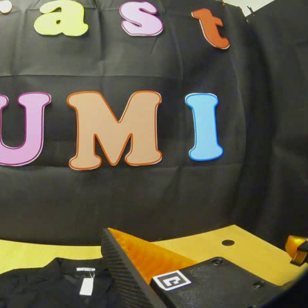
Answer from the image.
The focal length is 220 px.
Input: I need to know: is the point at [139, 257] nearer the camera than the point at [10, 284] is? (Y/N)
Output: Y
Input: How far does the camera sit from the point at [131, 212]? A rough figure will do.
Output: 71 centimeters
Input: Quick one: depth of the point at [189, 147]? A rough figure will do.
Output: 75 centimeters
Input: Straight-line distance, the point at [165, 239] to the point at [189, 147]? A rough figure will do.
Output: 39 centimeters
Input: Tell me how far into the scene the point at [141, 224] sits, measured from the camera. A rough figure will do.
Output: 73 centimeters
